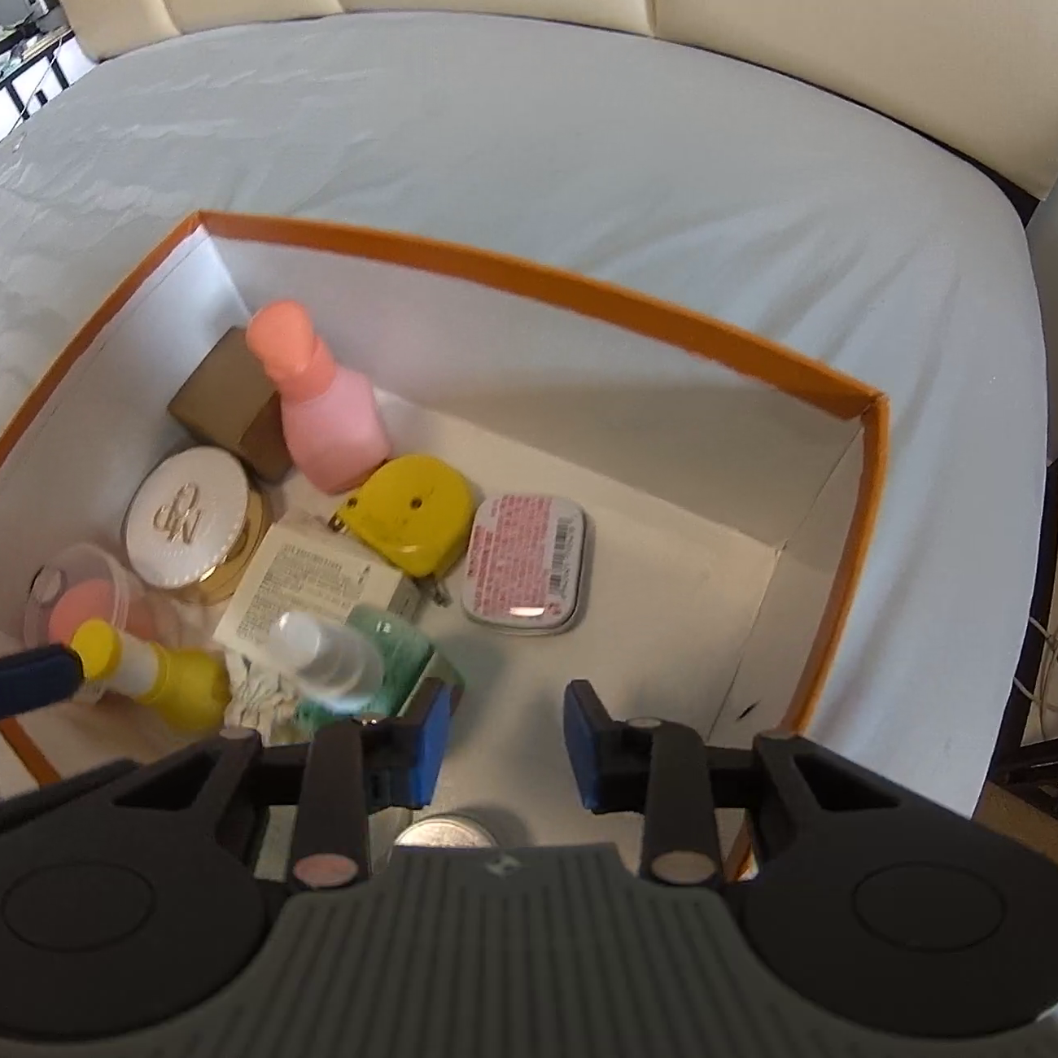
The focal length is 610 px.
1. To slide the small yellow bottle at (159, 671) away from the green spray bottle at (362, 666), which way should I push it, right or left, from the camera's view?
left
2. If a tracker's offset is estimated x minus true x (rightward positive), and it put the estimate on the green spray bottle at (362, 666) when the truth was the small yellow bottle at (159, 671), is the offset positive or negative?
positive
